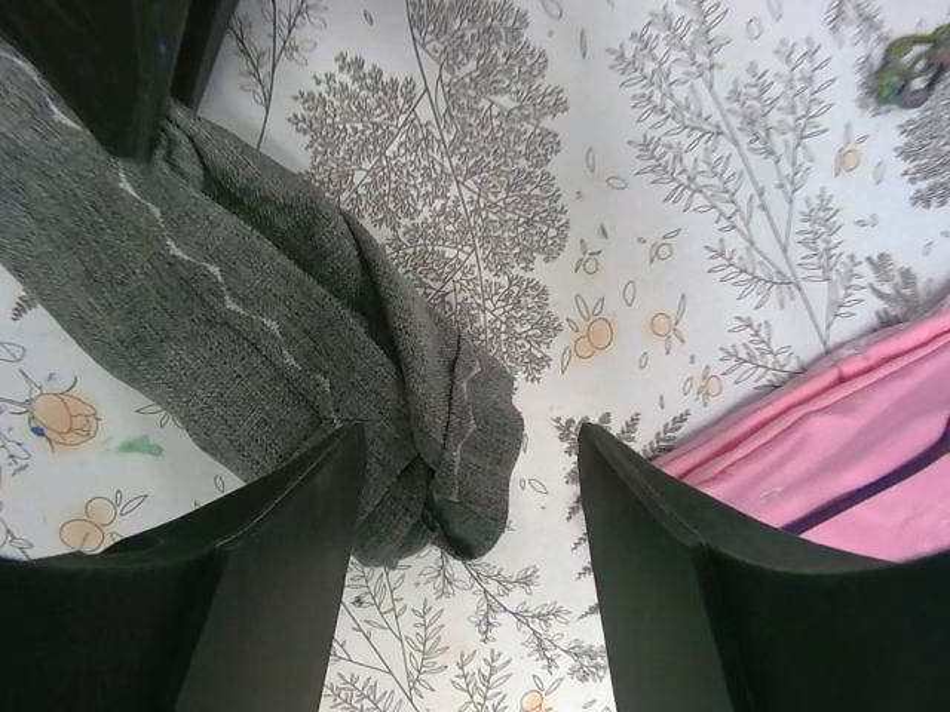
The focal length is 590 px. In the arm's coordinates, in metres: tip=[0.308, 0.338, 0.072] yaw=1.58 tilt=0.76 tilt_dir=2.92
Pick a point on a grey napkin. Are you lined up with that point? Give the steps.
Grey napkin: pixel (199, 267)
Where the gripper would land, going straight down: (450, 411)
Offset right in the picture ≈ -0.070 m
Offset up in the picture ≈ 0.044 m
Picture right, in the arm's axes = (cos(yaw), sin(yaw)) = (cos(1.58), sin(1.58)) = (-0.009, 1.000)
Picture up, in the arm's axes = (-sin(yaw), cos(yaw)) = (-1.000, -0.009)
Move = offset right × picture right + offset up × picture up = -0.070 × (-0.009, 1.000) + 0.044 × (-1.000, -0.009) = (-0.043, -0.070) m
New position = tip + move = (0.308, 0.338) + (-0.043, -0.070) = (0.265, 0.268) m
Distance to move = √((-0.043)² + (-0.070)²) = 0.082 m
Lined up (within 0.02 m)? 0.082 ≥ 0.02, so no
